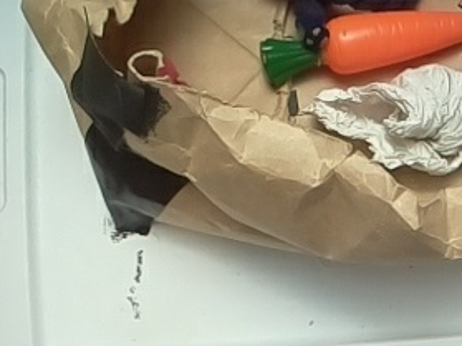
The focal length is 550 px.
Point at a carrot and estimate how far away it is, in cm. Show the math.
Pixel: (380, 40)
Edges: (375, 14), (385, 64)
Size in pixels = √((385 − 375)² + (64 − 14)²) = 51 px
Real size ≈ 2.6 cm
Distance from the camera = focal length × real size / size in pixels = 550 × 2.6 / 51 = 28.0 cm
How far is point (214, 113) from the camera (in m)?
0.184
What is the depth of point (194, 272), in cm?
28.7
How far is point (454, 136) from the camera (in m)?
0.267
